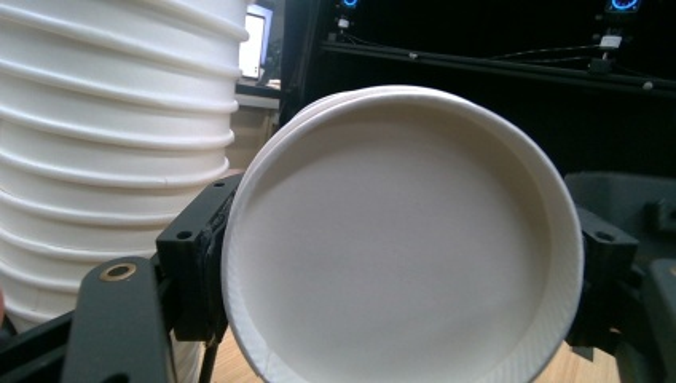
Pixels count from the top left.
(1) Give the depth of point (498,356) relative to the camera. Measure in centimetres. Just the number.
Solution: 8.0
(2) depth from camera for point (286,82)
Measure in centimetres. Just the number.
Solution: 161.6
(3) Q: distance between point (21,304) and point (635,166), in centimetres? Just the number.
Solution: 119.8
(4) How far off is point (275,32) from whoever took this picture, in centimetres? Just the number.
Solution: 210.0
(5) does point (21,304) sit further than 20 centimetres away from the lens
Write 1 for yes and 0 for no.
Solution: 0
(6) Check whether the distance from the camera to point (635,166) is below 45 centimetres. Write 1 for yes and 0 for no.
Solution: 0
